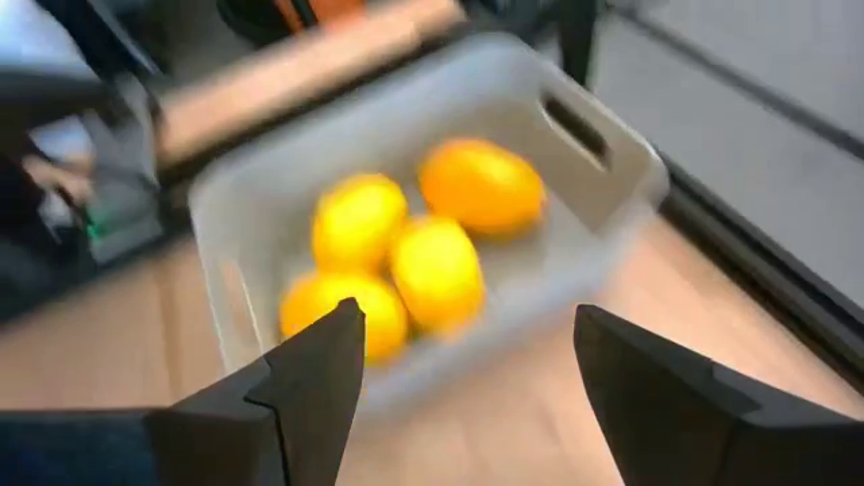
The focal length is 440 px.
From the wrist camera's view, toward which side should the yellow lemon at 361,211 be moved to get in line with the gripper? right
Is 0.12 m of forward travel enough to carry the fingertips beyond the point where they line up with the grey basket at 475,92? No
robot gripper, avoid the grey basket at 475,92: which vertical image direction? down
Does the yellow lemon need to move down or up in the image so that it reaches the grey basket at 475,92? up
